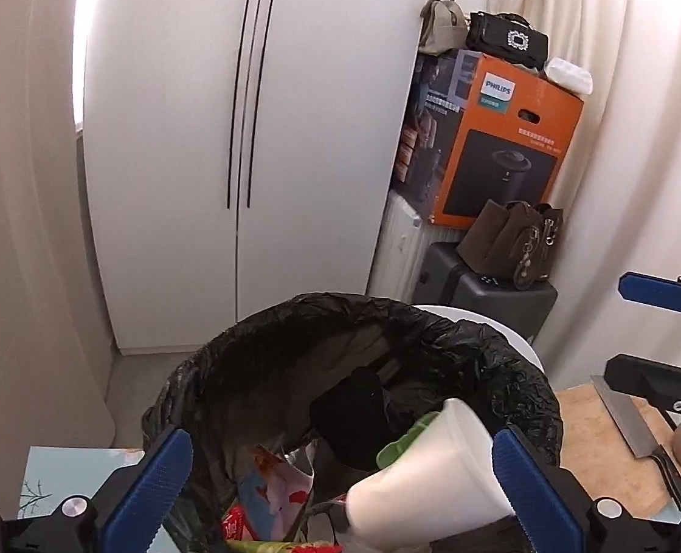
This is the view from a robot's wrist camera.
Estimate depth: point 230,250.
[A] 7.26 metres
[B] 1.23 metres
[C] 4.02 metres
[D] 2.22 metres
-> [B] 1.23 metres
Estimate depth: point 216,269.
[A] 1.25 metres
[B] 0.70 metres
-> [A] 1.25 metres
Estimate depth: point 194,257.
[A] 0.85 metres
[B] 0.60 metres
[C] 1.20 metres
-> [C] 1.20 metres
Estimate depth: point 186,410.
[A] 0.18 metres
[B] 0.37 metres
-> [A] 0.18 metres
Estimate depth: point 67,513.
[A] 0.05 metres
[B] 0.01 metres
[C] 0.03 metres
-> [A] 0.05 metres
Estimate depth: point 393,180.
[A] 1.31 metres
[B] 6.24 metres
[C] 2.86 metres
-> [A] 1.31 metres
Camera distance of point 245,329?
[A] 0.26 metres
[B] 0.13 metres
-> [A] 0.26 metres
